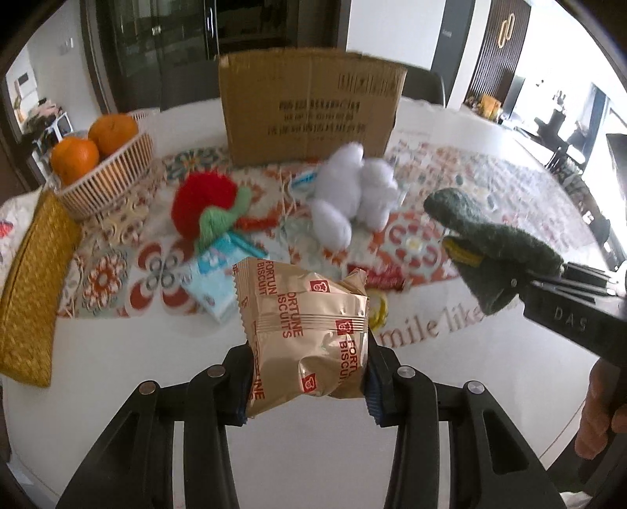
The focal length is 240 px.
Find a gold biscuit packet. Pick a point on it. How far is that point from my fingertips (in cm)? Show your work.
Where the fingertips would meet: at (310, 329), depth ≈ 13.1 cm
Gold biscuit packet: at (305, 322), depth ≈ 8.0 cm
Ahead = object depth - fingertip depth = 8.0 - 13.1 = -5.1 cm
Right of the fingertips ≈ -0.1 cm
Down from the fingertips ≈ -1.6 cm
Total distance = √(ahead² + right² + down²) = √((-5.1)² + (-0.1)² + (-1.6)²) = 5.3 cm
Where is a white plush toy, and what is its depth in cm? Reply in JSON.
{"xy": [353, 188], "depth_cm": 22.9}
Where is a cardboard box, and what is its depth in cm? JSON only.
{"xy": [290, 105], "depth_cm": 24.2}
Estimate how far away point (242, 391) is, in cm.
7.0
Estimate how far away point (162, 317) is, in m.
0.195
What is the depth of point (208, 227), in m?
0.200
